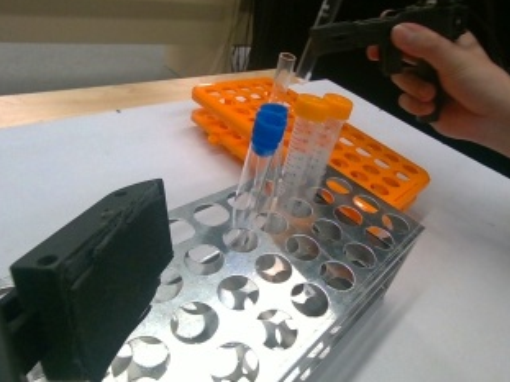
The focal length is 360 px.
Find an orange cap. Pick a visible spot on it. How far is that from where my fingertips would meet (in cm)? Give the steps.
Where the fingertips would meet: at (338, 191), depth ~ 11.2 cm
Orange cap: at (310, 105), depth ~ 21.3 cm
Forward = object depth - fingertip depth = 21.3 - 11.2 = 10.1 cm
Right of the fingertips ~ -0.7 cm
Down from the fingertips ~ -5.0 cm
Straight-line distance = sqrt(forward**2 + right**2 + down**2) = sqrt(10.1**2 + (-0.7)**2 + (-5.0)**2) = 11.3 cm
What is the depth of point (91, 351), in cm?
6.2
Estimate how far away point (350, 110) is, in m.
0.23
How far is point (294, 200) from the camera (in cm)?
22.3
